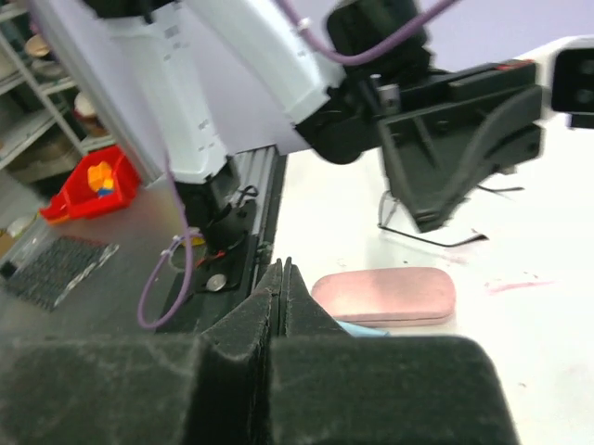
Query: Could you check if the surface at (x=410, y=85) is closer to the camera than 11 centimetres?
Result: no
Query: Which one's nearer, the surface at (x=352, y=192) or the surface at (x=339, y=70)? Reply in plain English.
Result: I'd say the surface at (x=339, y=70).
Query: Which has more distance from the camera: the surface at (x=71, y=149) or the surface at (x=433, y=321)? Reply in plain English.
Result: Looks like the surface at (x=71, y=149).
